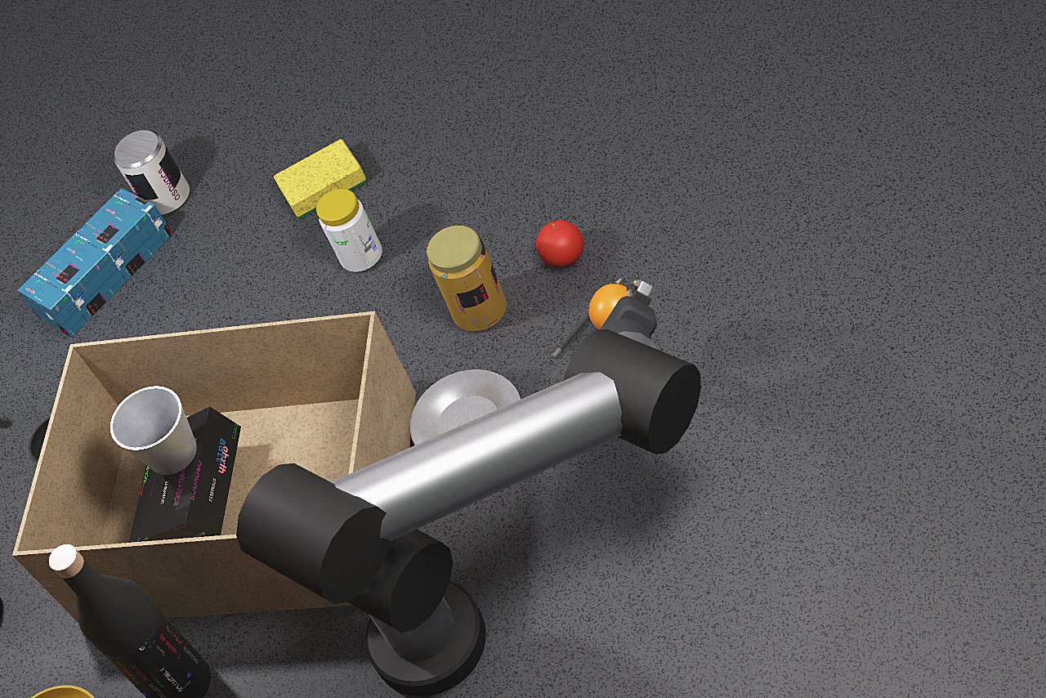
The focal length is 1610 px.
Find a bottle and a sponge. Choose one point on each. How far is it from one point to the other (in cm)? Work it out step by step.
Bottle: pixel (132, 631), depth ≈ 171.9 cm
Sponge: pixel (319, 177), depth ≈ 228.2 cm
Offset across the image ≈ 55.8 cm
Depth offset = 228.2 - 171.9 = 56.3 cm
Straight-line distance = √(offset across the image² + depth offset²) = √(55.8² + 56.3²) = 79.3 cm
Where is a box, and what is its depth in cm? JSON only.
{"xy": [191, 487], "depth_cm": 192.7}
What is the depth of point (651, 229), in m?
2.123
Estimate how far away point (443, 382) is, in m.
2.033
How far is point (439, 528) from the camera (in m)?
1.922
